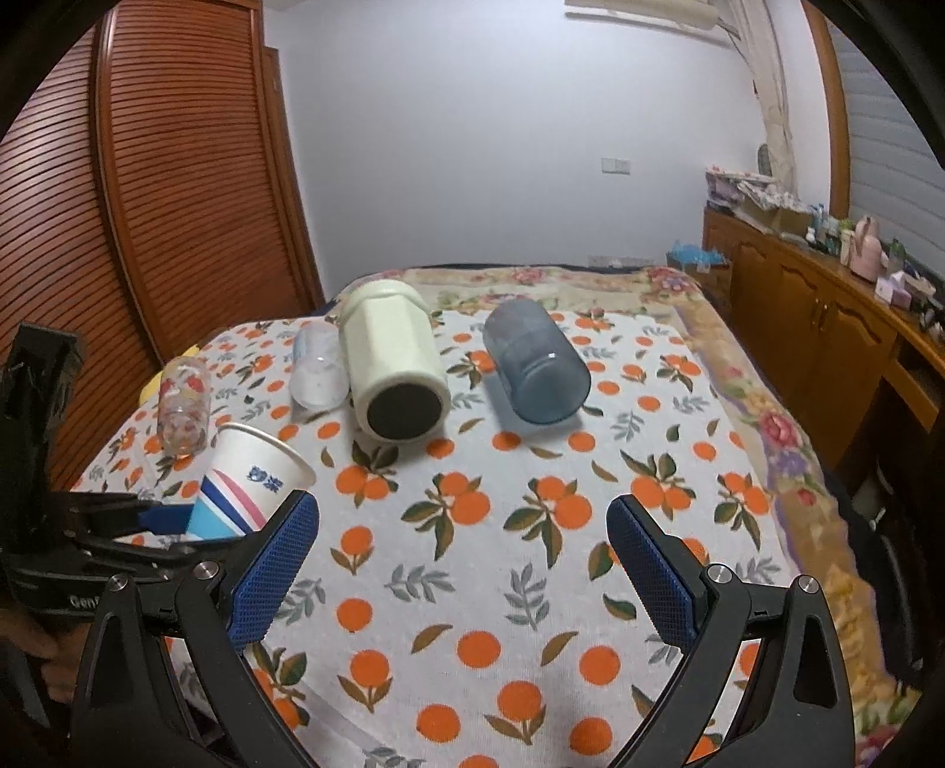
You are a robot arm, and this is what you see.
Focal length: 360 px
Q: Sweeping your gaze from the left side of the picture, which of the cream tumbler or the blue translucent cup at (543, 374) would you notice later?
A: the blue translucent cup
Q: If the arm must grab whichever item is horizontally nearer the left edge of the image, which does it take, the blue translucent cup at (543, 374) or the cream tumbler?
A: the cream tumbler
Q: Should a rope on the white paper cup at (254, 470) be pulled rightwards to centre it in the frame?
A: yes
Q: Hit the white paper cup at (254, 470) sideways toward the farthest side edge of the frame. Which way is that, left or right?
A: right
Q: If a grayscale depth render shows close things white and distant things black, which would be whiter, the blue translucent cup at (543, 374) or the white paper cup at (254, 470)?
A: the white paper cup
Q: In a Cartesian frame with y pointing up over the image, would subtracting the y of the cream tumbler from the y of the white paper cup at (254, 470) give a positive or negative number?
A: negative
